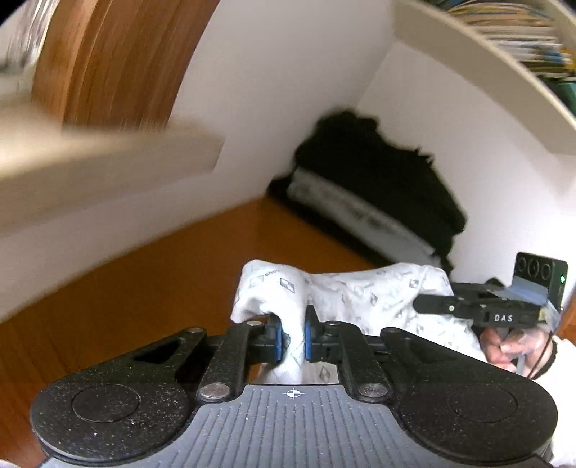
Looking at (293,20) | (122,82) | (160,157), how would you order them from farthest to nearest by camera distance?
(293,20)
(160,157)
(122,82)

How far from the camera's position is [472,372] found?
6.0cm

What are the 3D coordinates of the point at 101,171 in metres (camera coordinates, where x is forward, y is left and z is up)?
(0.100, 0.091, 0.035)

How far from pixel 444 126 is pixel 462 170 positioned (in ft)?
0.38

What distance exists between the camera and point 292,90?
1.040 feet

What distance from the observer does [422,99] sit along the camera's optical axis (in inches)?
21.22

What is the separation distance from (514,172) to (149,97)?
2.532 ft

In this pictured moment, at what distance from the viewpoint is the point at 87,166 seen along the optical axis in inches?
3.56

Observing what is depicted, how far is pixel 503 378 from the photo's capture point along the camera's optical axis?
5.4cm

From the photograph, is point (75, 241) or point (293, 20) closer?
point (75, 241)

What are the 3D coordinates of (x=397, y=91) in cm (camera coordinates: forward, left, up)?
(55.4, -25.4, 38.1)

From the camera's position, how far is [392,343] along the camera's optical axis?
0.08m

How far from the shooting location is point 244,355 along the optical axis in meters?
0.07

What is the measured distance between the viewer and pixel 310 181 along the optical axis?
17.12 inches

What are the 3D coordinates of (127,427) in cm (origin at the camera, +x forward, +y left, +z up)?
(4.2, 3.8, -4.1)

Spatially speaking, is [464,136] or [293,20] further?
[464,136]

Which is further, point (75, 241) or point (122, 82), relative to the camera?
point (75, 241)

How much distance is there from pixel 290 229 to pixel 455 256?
519 millimetres

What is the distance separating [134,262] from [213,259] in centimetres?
7.6

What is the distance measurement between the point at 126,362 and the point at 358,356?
7.1 centimetres

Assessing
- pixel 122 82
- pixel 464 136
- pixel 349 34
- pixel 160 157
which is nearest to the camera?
pixel 122 82

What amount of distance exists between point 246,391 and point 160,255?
189 mm

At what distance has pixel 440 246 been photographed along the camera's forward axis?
1.434 feet
